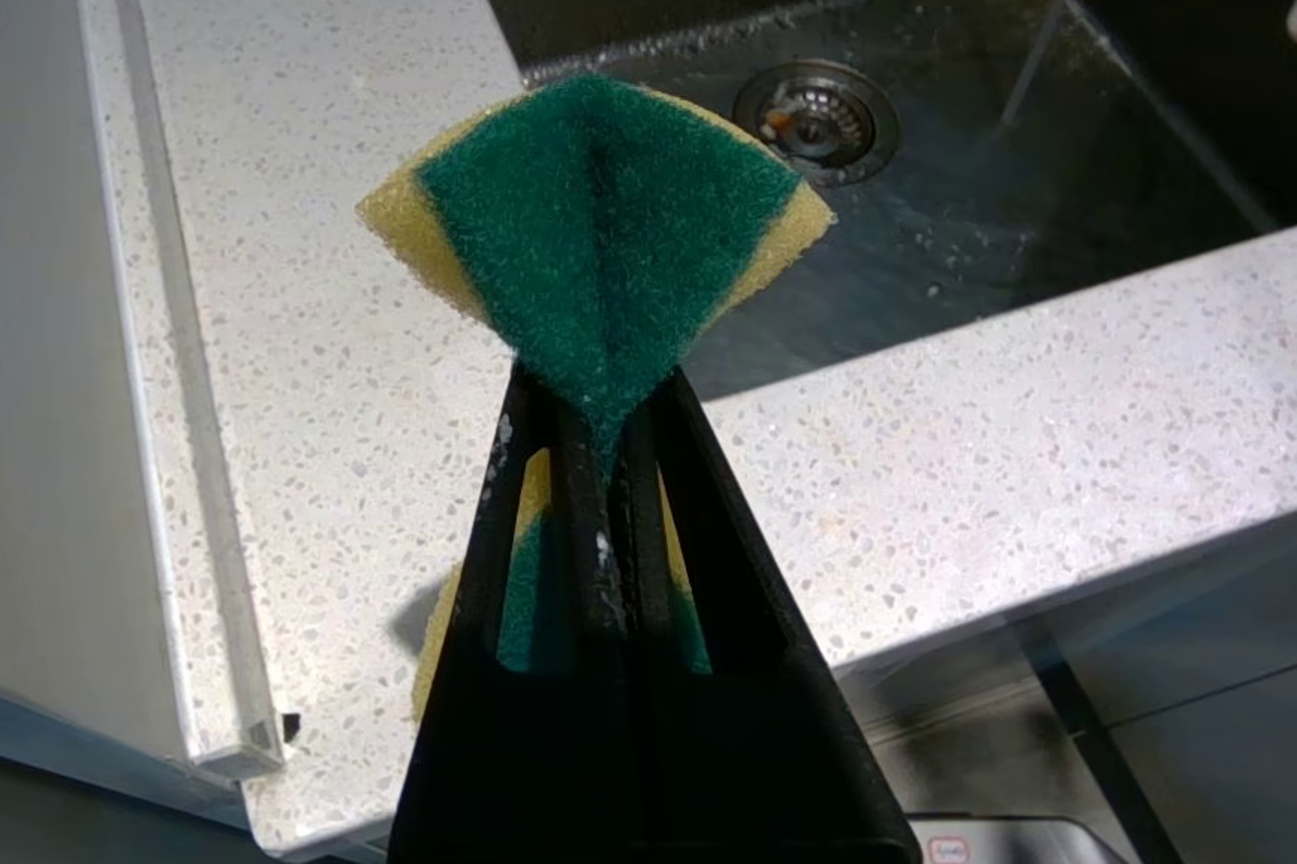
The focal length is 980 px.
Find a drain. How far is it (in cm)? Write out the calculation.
Position in the image: (810, 107)
Endpoints: (765, 69), (882, 165)
Apparent size = √((882 − 765)² + (165 − 69)²) = 151 px
Actual size ≈ 11.5 cm
Distance from the camera = focal length × actual size / apparent size = 980 × 11.5 / 151 = 74.6 cm
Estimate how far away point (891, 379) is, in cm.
36.0
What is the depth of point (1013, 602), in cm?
31.9
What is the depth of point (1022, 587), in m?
0.322
